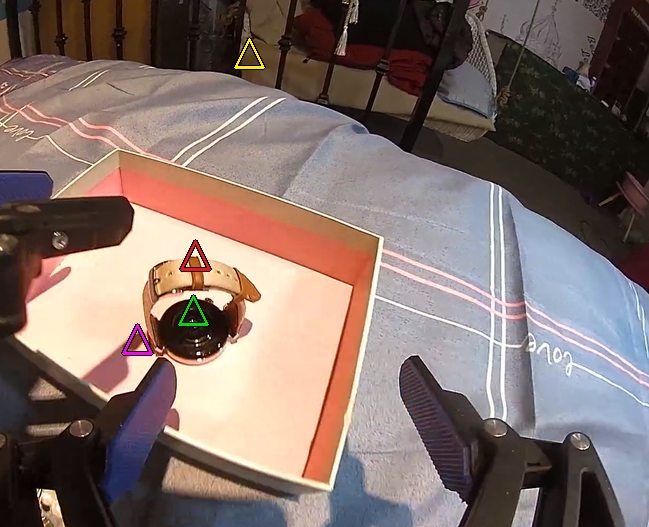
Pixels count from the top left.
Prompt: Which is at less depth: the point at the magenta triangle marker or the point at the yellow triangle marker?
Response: point at the magenta triangle marker

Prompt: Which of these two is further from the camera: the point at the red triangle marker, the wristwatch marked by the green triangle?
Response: point at the red triangle marker

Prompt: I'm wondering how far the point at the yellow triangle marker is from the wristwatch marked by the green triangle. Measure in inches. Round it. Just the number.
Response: 48

